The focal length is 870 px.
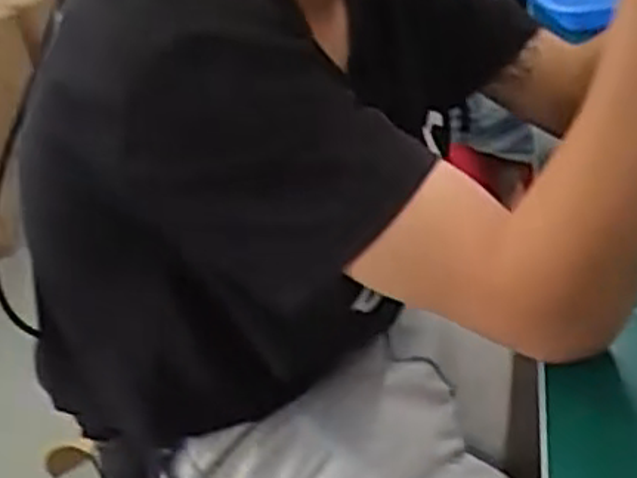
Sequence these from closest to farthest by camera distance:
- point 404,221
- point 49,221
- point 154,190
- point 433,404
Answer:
point 404,221
point 154,190
point 49,221
point 433,404

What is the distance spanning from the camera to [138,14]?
513 mm

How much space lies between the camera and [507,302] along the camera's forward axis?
46.7 cm

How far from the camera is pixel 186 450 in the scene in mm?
692

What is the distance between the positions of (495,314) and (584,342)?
0.053 m

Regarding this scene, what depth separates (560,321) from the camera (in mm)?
467

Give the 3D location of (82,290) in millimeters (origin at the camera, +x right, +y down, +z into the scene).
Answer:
(-159, 36, 640)

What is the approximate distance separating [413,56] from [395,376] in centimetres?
32.9

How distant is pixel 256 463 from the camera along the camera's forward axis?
26.86 inches

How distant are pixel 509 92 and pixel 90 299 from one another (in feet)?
1.217

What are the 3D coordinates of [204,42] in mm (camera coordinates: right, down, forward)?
(-58, -104, 477)

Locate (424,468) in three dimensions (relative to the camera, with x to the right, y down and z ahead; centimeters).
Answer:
(8.4, 18.1, 68.4)

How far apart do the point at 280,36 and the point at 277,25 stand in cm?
1.2

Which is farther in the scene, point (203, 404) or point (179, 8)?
point (203, 404)

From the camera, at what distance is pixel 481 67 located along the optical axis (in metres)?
0.927

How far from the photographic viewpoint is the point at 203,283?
59.3 centimetres

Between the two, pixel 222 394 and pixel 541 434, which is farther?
pixel 222 394

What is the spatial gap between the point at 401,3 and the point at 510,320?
355mm

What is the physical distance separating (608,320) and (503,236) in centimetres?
8.1

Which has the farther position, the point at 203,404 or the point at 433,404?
the point at 433,404

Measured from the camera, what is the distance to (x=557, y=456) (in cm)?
48.6

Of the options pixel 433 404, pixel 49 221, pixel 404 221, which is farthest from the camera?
pixel 433 404

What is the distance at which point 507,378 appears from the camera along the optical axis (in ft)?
2.443
